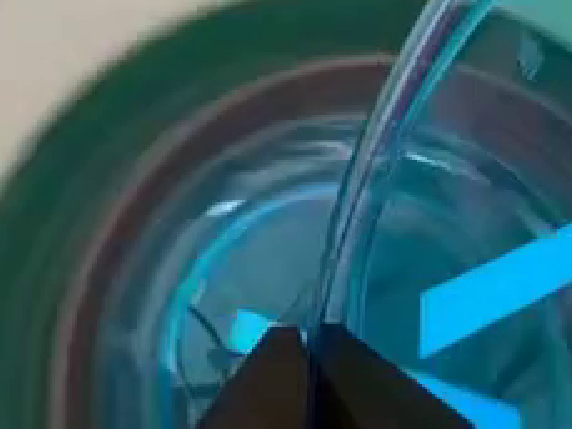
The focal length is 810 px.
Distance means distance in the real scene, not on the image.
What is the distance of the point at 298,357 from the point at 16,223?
0.451 feet

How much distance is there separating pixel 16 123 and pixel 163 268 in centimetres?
7.5

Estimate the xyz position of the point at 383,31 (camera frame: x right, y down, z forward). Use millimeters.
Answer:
(29, -55, 245)

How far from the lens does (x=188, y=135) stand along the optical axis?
217 mm

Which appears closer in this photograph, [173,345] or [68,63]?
[173,345]

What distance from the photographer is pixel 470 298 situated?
5.81 inches

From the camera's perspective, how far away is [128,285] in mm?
210

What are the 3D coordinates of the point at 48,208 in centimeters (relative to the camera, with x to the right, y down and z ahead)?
(-6.3, -0.2, 20.9)

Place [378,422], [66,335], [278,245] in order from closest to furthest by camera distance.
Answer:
[378,422] < [66,335] < [278,245]

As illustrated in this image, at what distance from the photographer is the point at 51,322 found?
0.657ft

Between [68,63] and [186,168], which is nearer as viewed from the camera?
[186,168]

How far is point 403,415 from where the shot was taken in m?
0.078

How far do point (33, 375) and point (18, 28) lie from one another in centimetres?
11.6

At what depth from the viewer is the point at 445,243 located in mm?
149

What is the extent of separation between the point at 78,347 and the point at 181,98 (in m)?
0.073

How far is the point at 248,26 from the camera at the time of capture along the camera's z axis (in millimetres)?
234

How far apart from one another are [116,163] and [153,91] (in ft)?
0.079

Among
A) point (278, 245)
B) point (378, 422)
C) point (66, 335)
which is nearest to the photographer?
point (378, 422)

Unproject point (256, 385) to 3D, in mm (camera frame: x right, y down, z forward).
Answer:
(-3, 18, 84)

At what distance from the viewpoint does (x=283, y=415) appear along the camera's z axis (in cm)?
7.7

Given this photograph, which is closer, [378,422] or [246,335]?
[378,422]

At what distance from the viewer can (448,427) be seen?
0.249 feet
